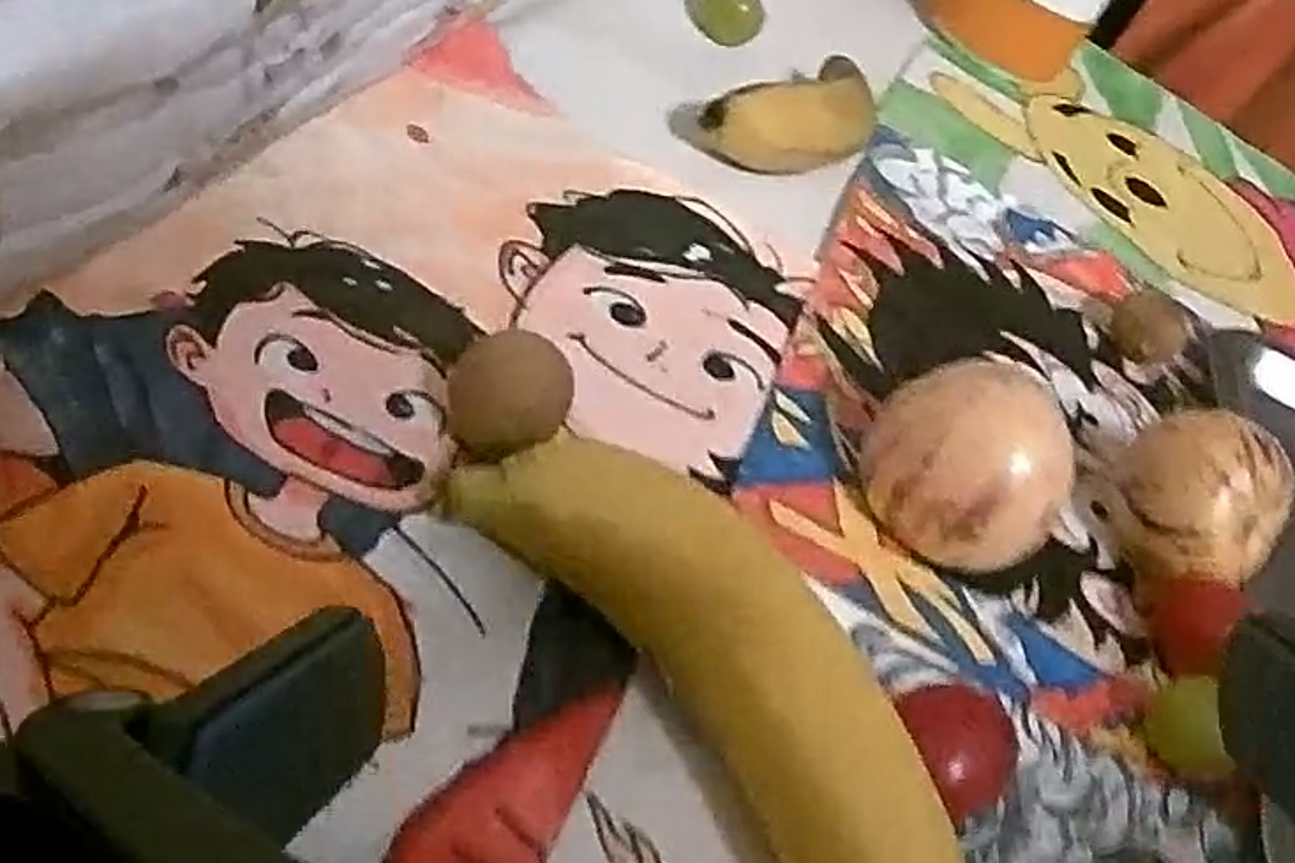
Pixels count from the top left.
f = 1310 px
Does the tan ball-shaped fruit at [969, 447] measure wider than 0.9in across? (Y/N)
Y
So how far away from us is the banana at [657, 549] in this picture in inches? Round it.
9in
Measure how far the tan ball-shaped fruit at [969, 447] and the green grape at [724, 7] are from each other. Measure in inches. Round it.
10in
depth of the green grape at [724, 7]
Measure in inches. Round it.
20in
